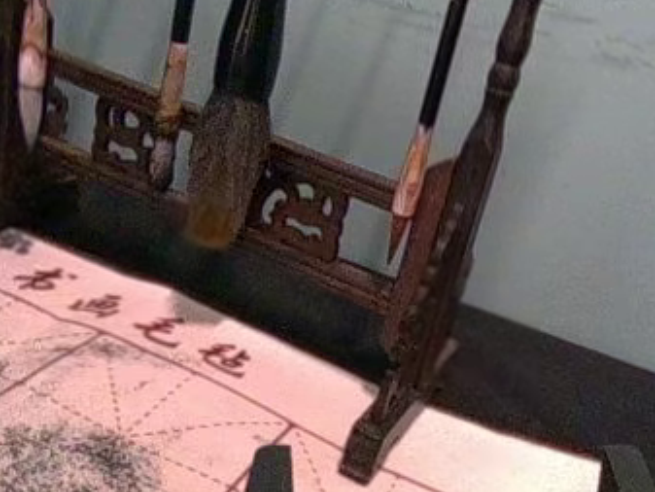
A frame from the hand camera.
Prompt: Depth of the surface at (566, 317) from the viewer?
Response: 440mm

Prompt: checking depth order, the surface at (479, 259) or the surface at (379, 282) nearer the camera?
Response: The surface at (379, 282)

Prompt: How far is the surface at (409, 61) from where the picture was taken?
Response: 435mm

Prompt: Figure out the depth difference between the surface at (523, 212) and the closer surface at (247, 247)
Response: 72mm

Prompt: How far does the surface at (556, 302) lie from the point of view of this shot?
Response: 440mm

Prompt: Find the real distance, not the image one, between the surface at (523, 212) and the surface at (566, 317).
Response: 68mm

